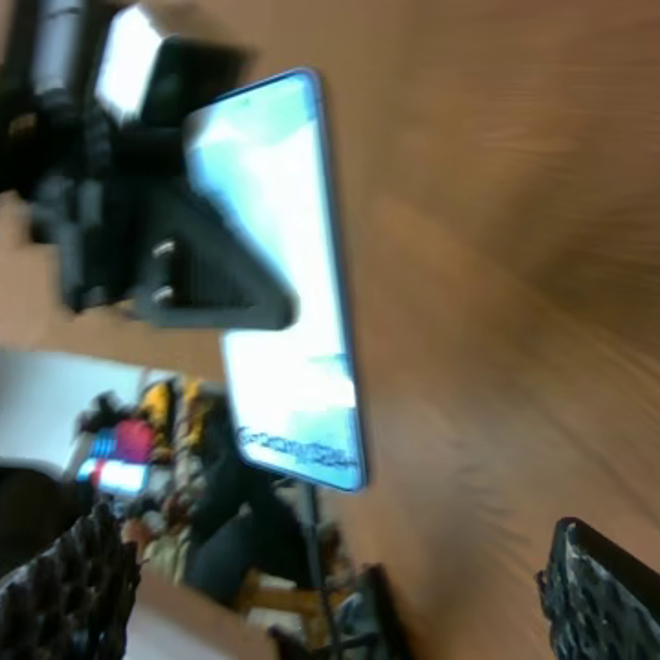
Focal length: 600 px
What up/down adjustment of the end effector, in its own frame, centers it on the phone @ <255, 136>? Up 44 mm.
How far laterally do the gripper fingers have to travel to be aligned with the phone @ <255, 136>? Left 36 mm.
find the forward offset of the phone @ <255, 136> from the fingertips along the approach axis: Approximately 158 mm.
